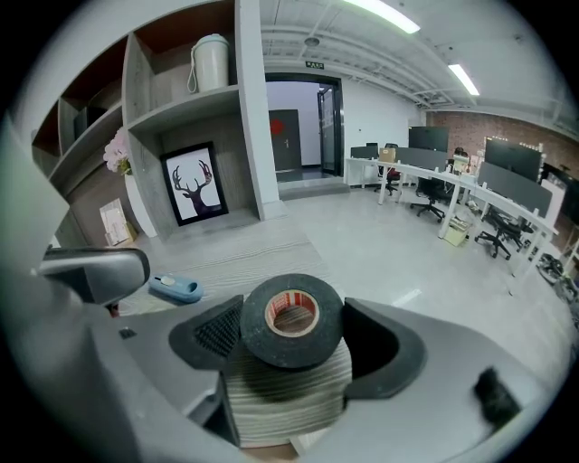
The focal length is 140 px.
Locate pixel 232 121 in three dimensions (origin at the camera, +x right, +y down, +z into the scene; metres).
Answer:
(-0.157, -0.287, 0.283)

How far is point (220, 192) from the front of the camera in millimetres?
340

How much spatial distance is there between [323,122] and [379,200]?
244.5cm

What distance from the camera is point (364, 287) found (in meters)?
0.888

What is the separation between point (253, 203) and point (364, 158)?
2.814 meters

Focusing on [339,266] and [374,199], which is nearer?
[339,266]

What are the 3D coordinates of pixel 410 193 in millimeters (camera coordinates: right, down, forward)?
(2925, -934, 2728)

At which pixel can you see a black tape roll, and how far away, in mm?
(298, 352), 66 mm

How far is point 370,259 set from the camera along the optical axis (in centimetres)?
112.1

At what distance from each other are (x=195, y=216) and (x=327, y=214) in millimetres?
1846

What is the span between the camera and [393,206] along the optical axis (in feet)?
6.928

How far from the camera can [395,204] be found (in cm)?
217.8

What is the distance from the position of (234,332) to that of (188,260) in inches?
7.12

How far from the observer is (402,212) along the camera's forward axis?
1.902 m

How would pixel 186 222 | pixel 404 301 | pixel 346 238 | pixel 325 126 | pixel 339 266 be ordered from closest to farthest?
pixel 186 222
pixel 404 301
pixel 339 266
pixel 346 238
pixel 325 126

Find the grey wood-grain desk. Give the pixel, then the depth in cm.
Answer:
(237, 256), 19.9 cm

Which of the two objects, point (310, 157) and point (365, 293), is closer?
point (365, 293)

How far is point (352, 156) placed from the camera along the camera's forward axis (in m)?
2.660

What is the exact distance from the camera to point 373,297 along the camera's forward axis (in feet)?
2.649
